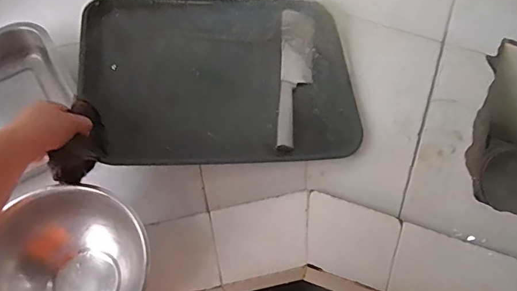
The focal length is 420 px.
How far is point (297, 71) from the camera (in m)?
0.729
